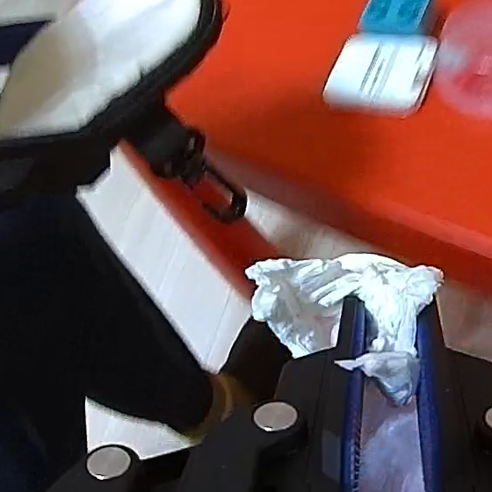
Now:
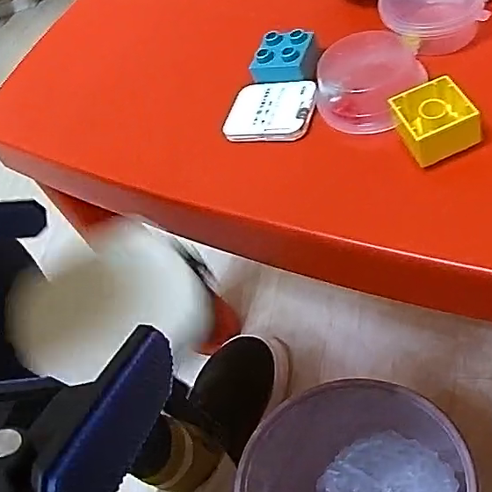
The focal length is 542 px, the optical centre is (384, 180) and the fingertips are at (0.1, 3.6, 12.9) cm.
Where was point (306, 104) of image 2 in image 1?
[423, 70]
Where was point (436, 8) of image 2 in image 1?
out of view
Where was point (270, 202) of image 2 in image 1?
[386, 181]
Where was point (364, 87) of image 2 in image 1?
[491, 60]
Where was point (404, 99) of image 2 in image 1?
out of view
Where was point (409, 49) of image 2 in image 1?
out of view
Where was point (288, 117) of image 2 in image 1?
[403, 82]
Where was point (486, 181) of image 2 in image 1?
out of view
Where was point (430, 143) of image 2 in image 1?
out of view
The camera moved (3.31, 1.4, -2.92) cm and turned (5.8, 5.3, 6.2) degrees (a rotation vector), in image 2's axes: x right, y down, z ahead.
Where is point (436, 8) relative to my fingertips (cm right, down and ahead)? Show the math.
Same point in image 1: out of view, so can't triangulate
Depth ≈ 30.0 cm
Right of the camera ≈ 3.0 cm
Down from the camera ≈ -9.9 cm
From the fingertips = (right, down, depth) - fingertips = (3.0, -9.9, 30.0) - (0.1, 3.6, 12.9) = (2.9, -13.5, 17.1) cm
Is that point where the fingertips would close? no
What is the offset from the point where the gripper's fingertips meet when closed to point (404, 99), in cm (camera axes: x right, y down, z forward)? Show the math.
Same point in image 1: out of view, so can't triangulate
Depth ≈ 25.0 cm
Right of the camera = (x - centre x) · depth / focal length = (404 - 384) · 25.0 / 542 = 0.9 cm
Down from the camera = (y - centre y) · depth / focal length = (99 - 180) · 25.0 / 542 = -3.7 cm
From the fingertips = (right, down, depth) - fingertips = (0.9, -3.7, 25.0) - (0.1, 3.6, 12.9) = (0.8, -7.3, 12.1) cm
Is that point where the fingertips would close? no
